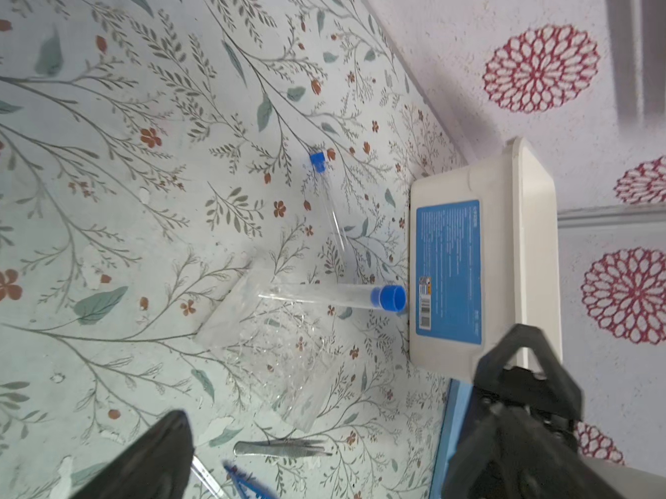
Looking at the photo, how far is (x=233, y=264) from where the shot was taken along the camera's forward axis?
0.309 meters

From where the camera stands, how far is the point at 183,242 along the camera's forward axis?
27.8 cm

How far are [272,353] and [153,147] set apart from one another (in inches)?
7.92

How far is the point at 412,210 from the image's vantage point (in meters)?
0.527

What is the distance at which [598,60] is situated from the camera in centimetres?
48.9

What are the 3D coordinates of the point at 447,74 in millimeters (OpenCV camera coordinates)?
(208, -298, 585)

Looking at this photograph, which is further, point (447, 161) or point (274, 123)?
point (447, 161)

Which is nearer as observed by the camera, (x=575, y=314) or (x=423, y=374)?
(x=423, y=374)

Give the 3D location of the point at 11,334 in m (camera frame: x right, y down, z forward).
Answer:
(-0.188, 0.046, 0.206)

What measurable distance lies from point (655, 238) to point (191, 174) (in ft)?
3.175

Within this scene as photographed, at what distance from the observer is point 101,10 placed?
0.240 m

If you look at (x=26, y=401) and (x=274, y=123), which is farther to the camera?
(x=274, y=123)

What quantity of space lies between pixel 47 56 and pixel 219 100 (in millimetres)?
117

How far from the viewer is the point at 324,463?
385mm

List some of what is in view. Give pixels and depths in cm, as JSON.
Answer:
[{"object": "white tub", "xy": [538, 231], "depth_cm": 57.1}, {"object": "blue label", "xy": [447, 273], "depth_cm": 47.2}, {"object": "small barcode", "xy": [425, 310], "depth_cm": 49.6}]

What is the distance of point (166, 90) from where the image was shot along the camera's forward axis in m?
0.271

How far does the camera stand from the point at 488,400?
0.787ft

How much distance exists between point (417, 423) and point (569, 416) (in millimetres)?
358
